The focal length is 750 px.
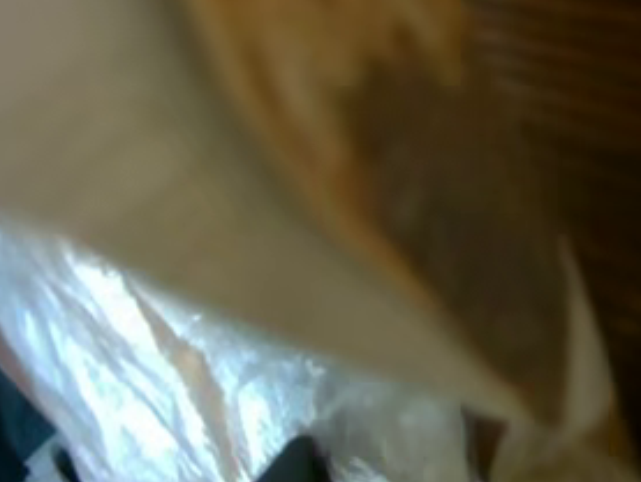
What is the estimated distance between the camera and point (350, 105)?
78 millimetres

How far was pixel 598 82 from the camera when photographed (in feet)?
0.209

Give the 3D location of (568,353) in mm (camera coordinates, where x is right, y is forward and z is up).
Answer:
(27, 80, -12)

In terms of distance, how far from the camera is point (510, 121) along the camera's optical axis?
0.239 ft

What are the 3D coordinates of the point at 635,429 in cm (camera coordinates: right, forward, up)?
(3.7, 8.4, -2.2)

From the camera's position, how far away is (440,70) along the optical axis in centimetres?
7.5

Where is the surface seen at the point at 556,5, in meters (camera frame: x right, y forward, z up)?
(0.021, 0.063, 0.021)

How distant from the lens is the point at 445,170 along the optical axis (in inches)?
3.06

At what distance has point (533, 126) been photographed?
71 millimetres

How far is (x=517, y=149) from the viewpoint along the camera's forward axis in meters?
0.074

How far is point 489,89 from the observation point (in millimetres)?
73

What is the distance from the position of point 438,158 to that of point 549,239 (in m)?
0.015

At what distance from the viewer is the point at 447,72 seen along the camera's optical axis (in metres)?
0.075
